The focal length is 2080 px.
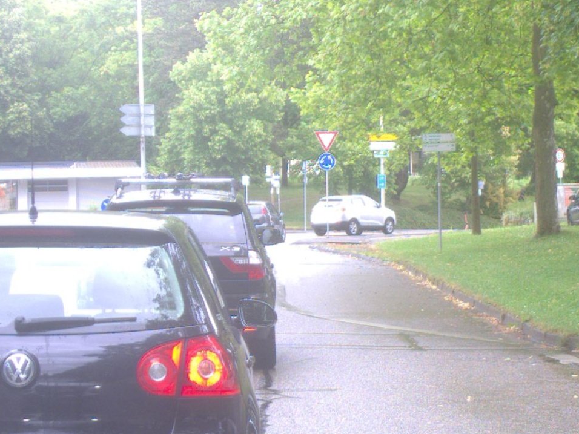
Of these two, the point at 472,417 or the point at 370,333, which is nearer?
the point at 472,417

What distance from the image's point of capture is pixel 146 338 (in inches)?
283

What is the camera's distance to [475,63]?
52654mm

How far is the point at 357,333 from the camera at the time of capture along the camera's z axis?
942 inches

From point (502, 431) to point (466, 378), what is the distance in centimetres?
420

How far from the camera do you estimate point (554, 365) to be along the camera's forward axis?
19.5m

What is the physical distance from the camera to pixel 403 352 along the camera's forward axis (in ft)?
69.3

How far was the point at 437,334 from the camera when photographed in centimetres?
2425

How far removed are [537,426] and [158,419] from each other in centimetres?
750

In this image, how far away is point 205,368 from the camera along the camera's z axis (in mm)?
7230

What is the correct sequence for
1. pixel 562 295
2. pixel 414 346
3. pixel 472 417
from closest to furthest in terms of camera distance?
1. pixel 472 417
2. pixel 414 346
3. pixel 562 295

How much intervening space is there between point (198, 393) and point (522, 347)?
15.2 metres

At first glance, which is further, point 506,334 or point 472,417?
point 506,334

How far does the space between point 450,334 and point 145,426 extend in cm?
1724

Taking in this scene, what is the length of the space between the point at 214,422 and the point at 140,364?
33cm

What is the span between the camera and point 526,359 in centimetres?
2018

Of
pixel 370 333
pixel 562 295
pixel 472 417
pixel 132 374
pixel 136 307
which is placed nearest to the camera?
pixel 132 374

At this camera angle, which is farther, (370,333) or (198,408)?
(370,333)

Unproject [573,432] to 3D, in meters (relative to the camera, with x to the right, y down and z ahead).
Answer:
(1.88, 1.42, 13.79)

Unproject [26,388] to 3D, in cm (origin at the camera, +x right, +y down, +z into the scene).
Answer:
(-91, 59, 711)

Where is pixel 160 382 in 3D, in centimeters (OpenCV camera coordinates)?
(-45, 57, 724)

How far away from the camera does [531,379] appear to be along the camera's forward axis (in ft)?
58.5

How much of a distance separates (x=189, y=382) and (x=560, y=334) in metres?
16.2
